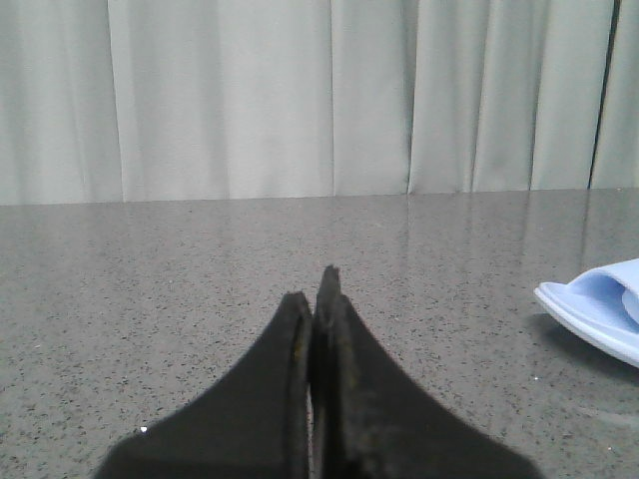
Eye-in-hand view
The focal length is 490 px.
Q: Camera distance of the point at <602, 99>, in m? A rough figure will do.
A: approx. 0.76 m
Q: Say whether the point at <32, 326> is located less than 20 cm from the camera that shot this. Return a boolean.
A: false
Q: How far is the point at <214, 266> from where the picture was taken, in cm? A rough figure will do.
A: approx. 48 cm
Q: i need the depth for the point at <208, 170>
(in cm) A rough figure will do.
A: approx. 73 cm
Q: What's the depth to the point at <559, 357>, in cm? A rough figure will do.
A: approx. 32 cm
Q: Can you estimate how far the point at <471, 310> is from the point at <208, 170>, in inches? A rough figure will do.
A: approx. 19 in
